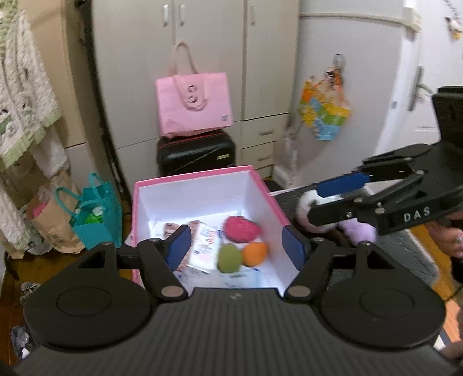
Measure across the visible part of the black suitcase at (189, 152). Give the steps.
Real size ≈ 35.1 cm
Edge pixels: (157, 157), (235, 147)
Size in the image = √((235 - 157)² + (157 - 147)²) = 79 px
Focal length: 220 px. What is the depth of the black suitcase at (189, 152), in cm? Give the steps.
Distance = focal length · real size / size in the image = 220 · 35.1 / 79 = 97.7 cm
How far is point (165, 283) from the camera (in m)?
0.064
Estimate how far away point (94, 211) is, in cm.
85.8
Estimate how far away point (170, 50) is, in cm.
79.8
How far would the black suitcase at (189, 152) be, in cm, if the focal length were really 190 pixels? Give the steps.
Distance = focal length · real size / size in the image = 190 · 35.1 / 79 = 84.4 cm
